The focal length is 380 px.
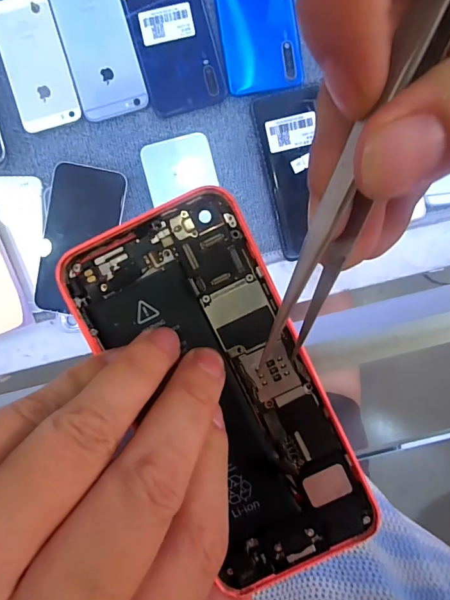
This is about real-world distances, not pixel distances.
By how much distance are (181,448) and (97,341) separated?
0.047 m

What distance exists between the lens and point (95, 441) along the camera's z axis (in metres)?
0.081

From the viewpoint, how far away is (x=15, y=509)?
0.067 metres

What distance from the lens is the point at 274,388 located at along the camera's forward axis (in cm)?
12.2

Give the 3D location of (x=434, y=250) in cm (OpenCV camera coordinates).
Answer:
(21.6, -5.0, 40.4)

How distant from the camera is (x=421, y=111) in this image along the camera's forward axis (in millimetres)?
68

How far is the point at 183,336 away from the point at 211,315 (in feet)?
0.037

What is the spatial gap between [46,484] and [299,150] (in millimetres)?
379

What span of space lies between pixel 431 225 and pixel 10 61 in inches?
17.87

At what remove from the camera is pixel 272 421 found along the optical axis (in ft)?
0.406

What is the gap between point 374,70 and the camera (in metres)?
0.068

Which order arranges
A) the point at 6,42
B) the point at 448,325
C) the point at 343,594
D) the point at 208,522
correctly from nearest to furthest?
the point at 208,522, the point at 448,325, the point at 343,594, the point at 6,42

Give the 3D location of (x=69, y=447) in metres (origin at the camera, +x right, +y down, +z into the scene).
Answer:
(-0.032, 0.030, 0.077)

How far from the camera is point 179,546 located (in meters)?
0.080

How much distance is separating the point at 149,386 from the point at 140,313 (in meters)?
0.027

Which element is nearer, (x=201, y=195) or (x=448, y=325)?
(x=201, y=195)

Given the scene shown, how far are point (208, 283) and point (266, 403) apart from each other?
43 mm

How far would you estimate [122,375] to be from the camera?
9.6 centimetres

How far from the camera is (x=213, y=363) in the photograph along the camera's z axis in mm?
114

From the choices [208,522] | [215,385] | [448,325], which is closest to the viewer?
[208,522]

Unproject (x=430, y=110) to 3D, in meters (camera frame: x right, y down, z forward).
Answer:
(0.035, -0.032, 0.067)

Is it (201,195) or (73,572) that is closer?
(73,572)

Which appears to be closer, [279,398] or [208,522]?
[208,522]
